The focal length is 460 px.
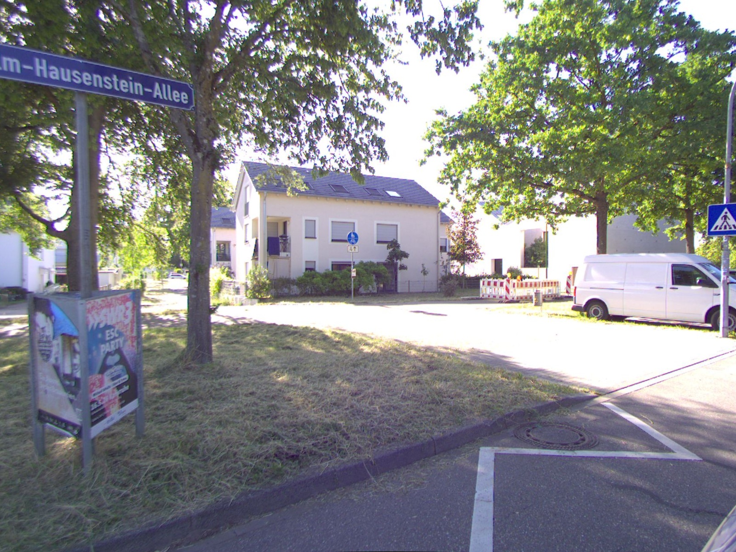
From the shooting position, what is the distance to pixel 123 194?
20.4 m

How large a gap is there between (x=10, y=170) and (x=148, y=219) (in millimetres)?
57798

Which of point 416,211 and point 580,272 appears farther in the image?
point 416,211

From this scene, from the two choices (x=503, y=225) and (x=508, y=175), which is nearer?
(x=508, y=175)

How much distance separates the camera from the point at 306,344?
333 inches

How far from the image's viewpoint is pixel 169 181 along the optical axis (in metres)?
18.6

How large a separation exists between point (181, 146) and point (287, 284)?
24268 mm

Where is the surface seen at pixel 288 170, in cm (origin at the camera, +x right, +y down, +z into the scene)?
(-277, -357, 1617)

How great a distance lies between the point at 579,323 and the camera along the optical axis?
12.7 m

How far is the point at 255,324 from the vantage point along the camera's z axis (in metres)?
11.5

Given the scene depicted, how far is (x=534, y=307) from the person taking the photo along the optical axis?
17194 mm

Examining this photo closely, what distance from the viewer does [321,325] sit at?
1197 cm

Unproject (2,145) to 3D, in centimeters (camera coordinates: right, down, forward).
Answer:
(-1235, -427, 1609)

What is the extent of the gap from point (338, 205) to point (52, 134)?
27102 millimetres

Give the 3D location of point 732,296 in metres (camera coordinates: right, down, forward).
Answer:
(9.17, 0.50, 11.03)

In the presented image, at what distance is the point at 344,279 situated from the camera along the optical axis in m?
30.2

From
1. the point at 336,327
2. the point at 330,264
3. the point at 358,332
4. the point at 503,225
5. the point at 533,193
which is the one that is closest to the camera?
the point at 358,332

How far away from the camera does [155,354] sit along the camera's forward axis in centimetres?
702

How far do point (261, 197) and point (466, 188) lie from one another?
15.5 meters

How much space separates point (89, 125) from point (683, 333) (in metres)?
12.4

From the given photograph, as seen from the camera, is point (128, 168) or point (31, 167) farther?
point (128, 168)

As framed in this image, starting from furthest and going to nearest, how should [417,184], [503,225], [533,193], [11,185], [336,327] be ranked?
[503,225] > [417,184] > [533,193] > [11,185] > [336,327]

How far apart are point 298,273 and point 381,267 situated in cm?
592
